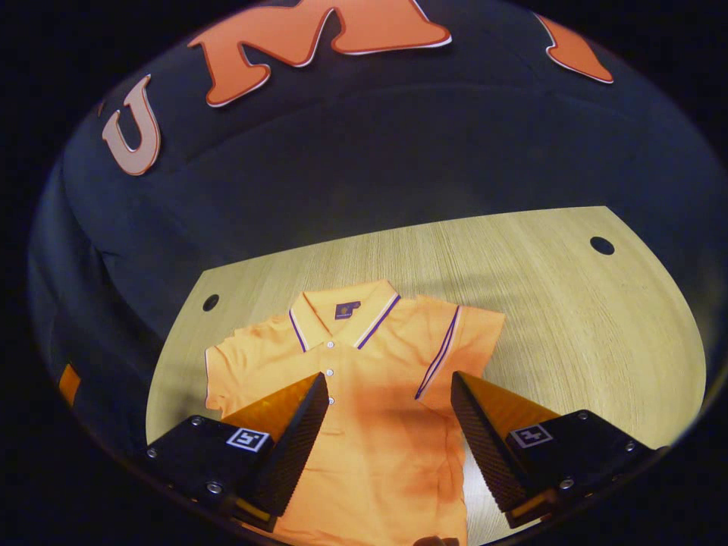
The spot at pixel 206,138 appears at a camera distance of 0.30 metres.
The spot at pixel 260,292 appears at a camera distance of 0.46 metres.
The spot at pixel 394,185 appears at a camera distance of 0.40 metres.
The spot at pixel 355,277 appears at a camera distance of 0.42 metres.
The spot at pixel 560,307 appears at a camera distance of 0.25 metres.
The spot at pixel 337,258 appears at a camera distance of 0.47 metres.
